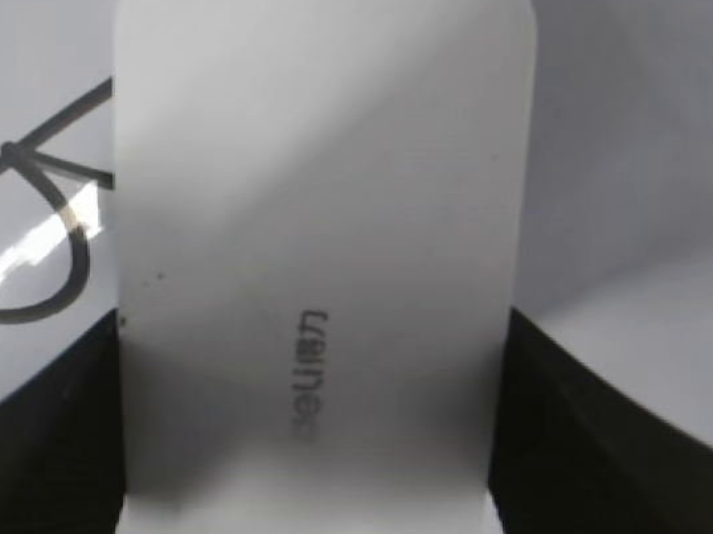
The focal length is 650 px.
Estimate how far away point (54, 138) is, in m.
0.125
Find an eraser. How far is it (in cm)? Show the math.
Position in the image: (323, 208)
Opposite edges: (117, 239), (517, 239)
Span in the image = 517 - 117 = 400 px
Real span ≈ 6.1 cm
Distance from the camera = focal length · real span / span in the image = 650 · 6.1 / 400 = 9.9 cm
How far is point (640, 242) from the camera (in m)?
0.150
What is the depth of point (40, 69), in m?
0.122
